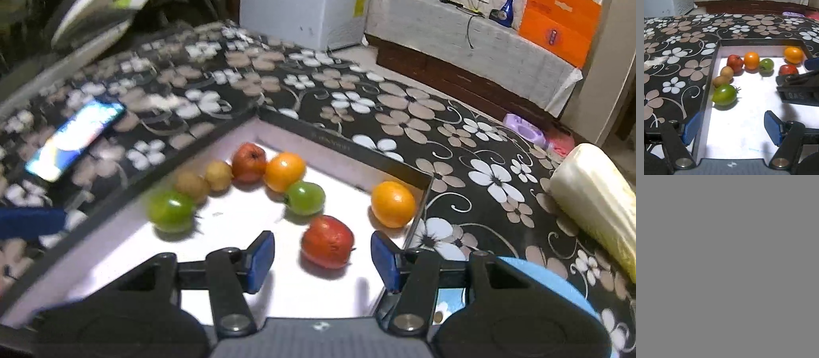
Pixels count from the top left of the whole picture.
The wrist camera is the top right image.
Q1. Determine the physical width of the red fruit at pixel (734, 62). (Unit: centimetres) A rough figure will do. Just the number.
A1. 3

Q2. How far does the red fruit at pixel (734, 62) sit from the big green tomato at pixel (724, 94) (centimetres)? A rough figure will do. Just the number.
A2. 7

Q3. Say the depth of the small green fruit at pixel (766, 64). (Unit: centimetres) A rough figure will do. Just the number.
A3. 28

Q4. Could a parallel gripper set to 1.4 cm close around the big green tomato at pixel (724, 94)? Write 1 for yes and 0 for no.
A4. 0

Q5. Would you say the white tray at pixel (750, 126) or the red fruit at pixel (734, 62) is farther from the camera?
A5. red fruit

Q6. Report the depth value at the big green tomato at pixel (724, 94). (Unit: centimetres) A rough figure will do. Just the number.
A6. 23

